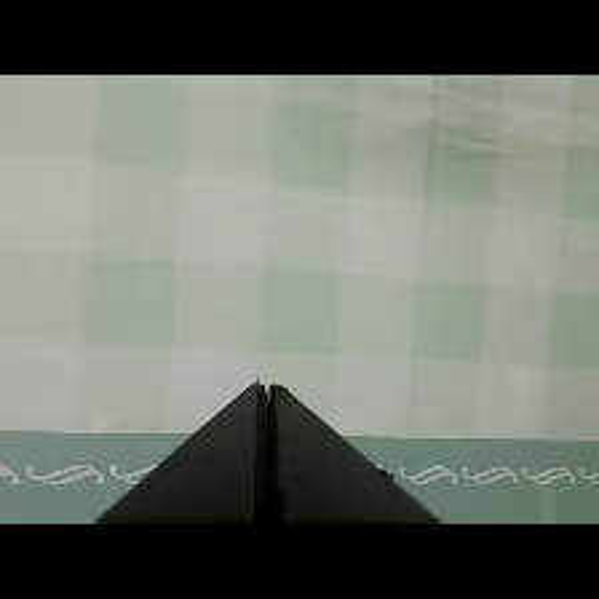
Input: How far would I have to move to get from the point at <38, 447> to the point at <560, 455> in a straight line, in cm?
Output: 26.1 cm
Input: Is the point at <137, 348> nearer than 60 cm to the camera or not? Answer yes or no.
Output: Yes
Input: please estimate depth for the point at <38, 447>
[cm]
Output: 27.7 cm
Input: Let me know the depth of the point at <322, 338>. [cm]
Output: 30.7 cm
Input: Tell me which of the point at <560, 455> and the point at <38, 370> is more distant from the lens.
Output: The point at <560, 455>
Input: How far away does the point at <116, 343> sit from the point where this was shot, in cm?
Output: 28.4 cm
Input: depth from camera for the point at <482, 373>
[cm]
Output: 32.8 cm
